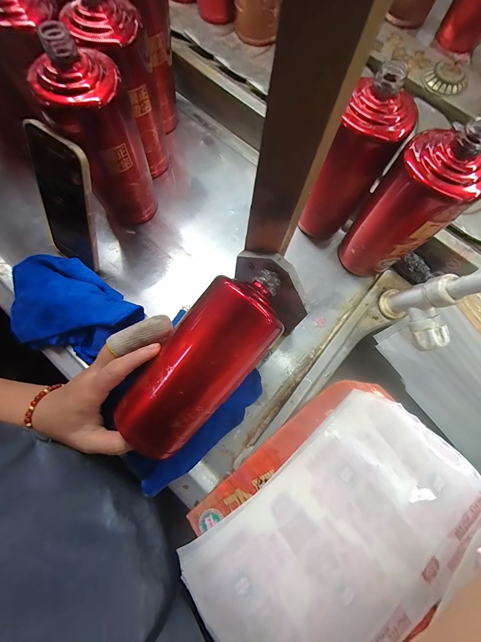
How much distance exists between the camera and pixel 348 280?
0.40 meters

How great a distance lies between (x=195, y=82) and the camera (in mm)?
453

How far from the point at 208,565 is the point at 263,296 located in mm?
283

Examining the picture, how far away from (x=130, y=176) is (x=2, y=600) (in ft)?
1.23

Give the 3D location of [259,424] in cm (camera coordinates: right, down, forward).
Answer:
(2.3, 13.0, 32.9)

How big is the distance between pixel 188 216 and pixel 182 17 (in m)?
0.35

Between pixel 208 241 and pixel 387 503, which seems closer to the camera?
pixel 387 503

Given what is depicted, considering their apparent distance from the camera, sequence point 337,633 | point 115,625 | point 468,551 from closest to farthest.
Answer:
point 115,625 → point 337,633 → point 468,551

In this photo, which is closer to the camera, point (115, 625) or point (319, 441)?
point (115, 625)

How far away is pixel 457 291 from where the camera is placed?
0.27 m

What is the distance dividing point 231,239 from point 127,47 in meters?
0.23

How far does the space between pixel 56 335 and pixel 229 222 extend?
283 millimetres

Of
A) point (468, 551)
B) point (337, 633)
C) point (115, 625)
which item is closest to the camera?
point (115, 625)

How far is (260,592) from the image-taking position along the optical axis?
0.27m

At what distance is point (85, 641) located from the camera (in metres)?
0.16

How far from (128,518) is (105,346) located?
16.6cm

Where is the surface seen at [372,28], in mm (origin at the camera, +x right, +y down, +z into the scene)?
(52, -116, 104)

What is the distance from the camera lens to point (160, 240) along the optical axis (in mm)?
393

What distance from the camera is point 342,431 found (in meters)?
0.32

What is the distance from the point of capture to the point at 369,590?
10.73 inches

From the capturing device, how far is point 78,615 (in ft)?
0.56

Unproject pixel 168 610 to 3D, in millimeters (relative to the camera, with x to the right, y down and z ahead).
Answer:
(-67, 270, 246)

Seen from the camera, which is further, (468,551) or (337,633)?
(468,551)
